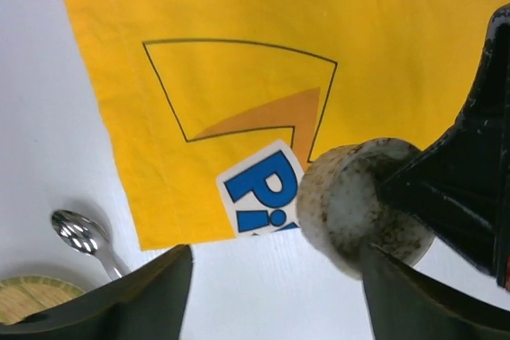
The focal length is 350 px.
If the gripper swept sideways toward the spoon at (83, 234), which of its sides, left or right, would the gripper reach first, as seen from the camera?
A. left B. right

B

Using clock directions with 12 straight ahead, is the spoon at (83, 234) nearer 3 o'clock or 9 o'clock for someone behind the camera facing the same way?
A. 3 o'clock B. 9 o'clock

B

